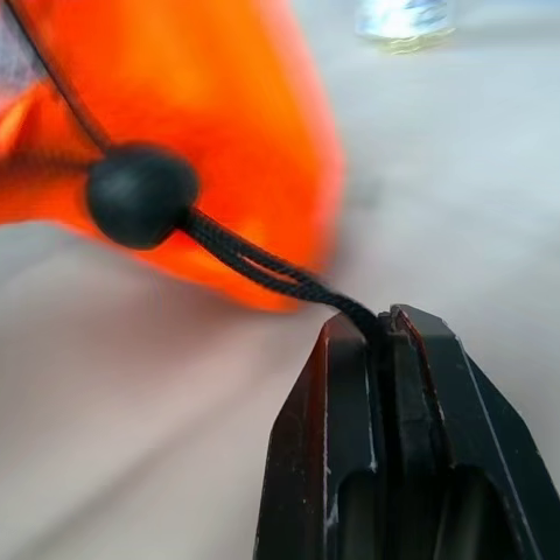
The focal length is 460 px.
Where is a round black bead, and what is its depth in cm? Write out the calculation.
Position in the image: (141, 189)
Edges: (105, 234), (167, 153)
Apparent size = √((167 − 105)² + (234 − 153)²) = 102 px
Actual size ≈ 1.9 cm
Distance = focal length × actual size / apparent size = 460 × 1.9 / 102 = 8.6 cm
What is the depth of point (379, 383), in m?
0.072
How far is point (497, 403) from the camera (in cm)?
6.5
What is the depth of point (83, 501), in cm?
12.5
